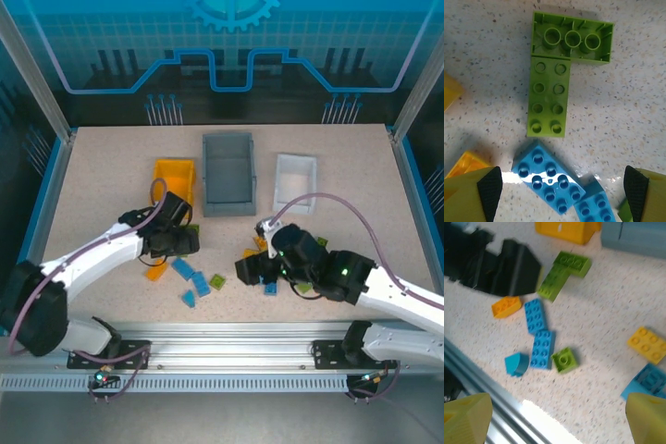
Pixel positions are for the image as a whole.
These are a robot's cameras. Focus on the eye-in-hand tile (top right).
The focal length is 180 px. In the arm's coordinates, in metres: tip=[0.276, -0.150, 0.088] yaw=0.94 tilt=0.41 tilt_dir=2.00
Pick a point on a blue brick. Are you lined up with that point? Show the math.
Blue brick: at (549, 182)
Spot straight below the gripper: (546, 138)
Error right in the image: about 0.000 m
Error up in the image: about -0.034 m
Image right, in the arm's axes = (cos(yaw), sin(yaw)) = (cos(0.94), sin(0.94)) = (0.590, 0.808)
Image up, in the arm's axes = (-sin(yaw), cos(yaw)) = (-0.808, 0.590)
Move = error right * image right + error up * image up = 0.000 * (0.590, 0.808) + (-0.034) * (-0.808, 0.590) = (0.027, -0.020) m
New position = tip + move = (0.276, -0.150) + (0.027, -0.020) = (0.303, -0.170) m
Distance to move = sqrt(0.027^2 + (-0.020)^2) = 0.034 m
Lined up (within 0.02 m)? 0.034 >= 0.02, so no
